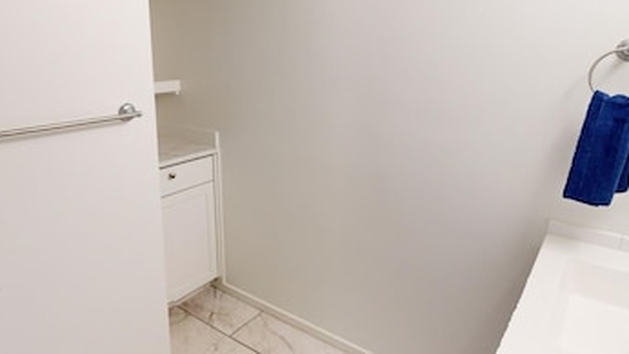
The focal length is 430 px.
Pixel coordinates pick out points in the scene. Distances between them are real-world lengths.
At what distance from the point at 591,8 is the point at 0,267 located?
1871 mm

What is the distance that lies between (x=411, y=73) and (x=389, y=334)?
1.16 metres

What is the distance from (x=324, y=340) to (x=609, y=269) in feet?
4.36

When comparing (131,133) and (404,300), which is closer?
(131,133)

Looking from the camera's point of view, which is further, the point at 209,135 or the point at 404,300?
the point at 209,135

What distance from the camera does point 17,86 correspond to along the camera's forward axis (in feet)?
3.67

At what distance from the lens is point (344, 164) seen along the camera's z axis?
6.22 feet

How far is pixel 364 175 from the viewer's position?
1858mm

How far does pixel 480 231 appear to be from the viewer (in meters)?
1.64

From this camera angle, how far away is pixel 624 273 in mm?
1293

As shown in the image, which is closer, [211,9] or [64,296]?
[64,296]

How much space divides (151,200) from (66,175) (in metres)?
0.34

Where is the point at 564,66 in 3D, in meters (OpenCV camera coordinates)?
(0.77, -0.35, 1.36)

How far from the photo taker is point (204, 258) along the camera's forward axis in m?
2.37

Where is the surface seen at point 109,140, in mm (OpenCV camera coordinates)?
(-682, -125, 1386)

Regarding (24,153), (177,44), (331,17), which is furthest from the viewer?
(177,44)

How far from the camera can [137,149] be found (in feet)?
4.86

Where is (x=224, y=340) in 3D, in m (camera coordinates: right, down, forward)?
(-0.46, 0.81, 2.20)

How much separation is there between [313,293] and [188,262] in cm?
67

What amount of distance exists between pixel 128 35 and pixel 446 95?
1.13 m

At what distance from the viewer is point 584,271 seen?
1332 millimetres

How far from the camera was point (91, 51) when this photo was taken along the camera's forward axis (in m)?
1.26

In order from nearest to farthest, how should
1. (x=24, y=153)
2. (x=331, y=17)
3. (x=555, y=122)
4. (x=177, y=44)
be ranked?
(x=24, y=153) → (x=555, y=122) → (x=331, y=17) → (x=177, y=44)
